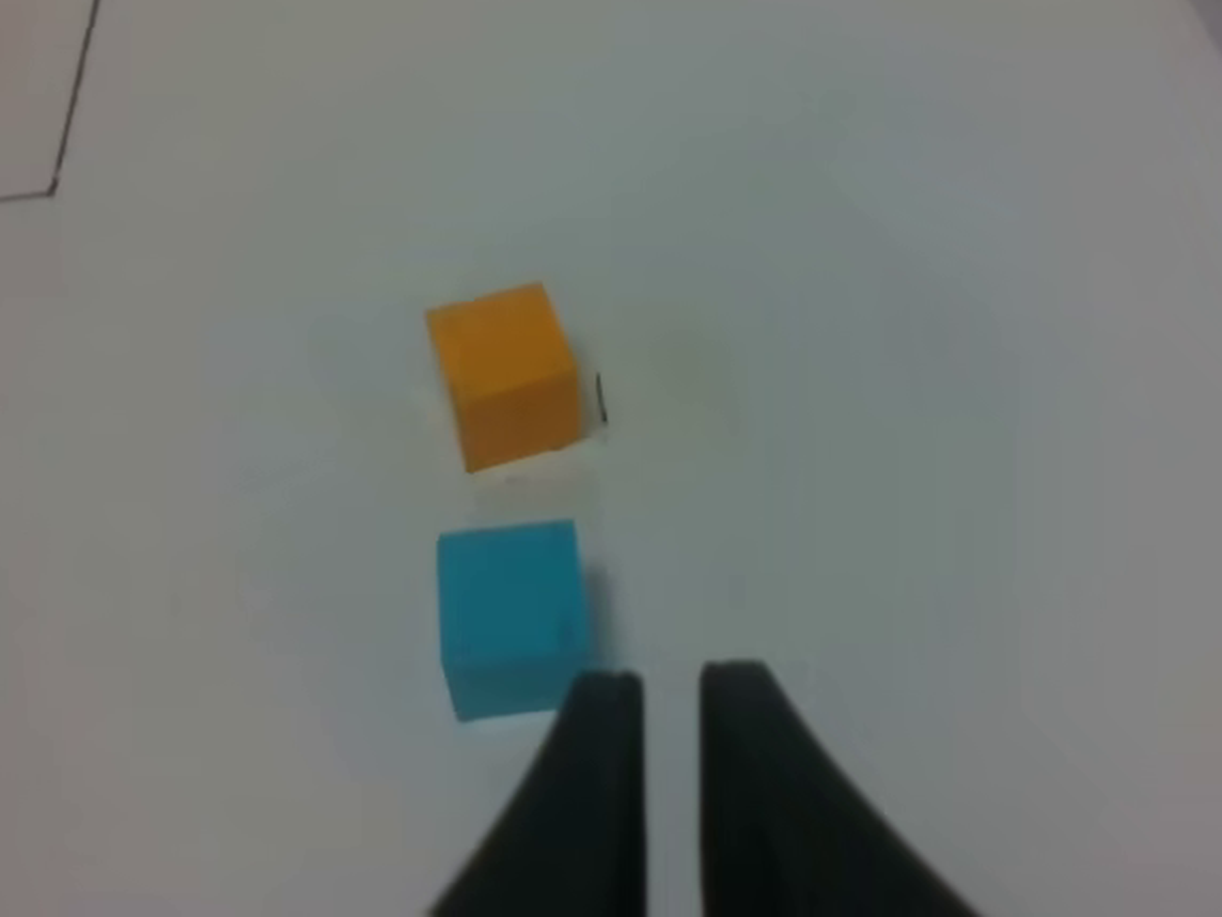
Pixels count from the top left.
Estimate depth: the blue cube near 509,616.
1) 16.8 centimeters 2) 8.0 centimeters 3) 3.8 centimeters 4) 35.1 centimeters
4) 35.1 centimeters
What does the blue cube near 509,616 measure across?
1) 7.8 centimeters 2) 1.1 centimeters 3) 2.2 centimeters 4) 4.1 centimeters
4) 4.1 centimeters
